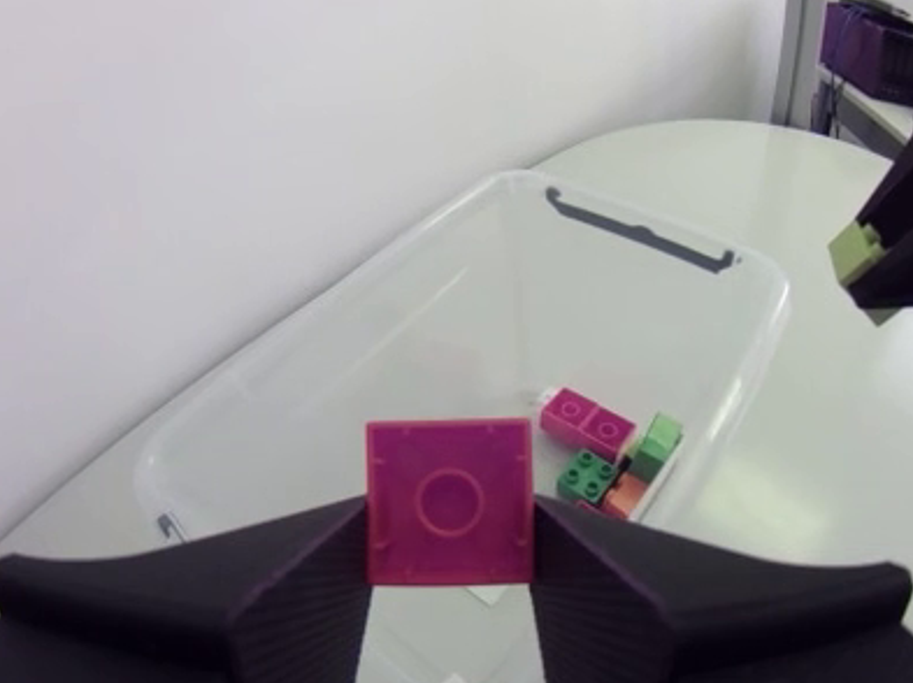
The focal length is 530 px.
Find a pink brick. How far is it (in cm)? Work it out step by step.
Pixel: (454, 500)
Opposite edges: (365, 500), (530, 500)
Span in pixels = 530 - 365 = 165 px
Real span ~ 3.3 cm
Distance from the camera = focal length * real span / span in pixels = 530 * 3.3 / 165 = 10.6 cm
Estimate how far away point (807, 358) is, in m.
0.40
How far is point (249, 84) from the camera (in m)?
0.39
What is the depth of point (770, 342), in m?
0.20
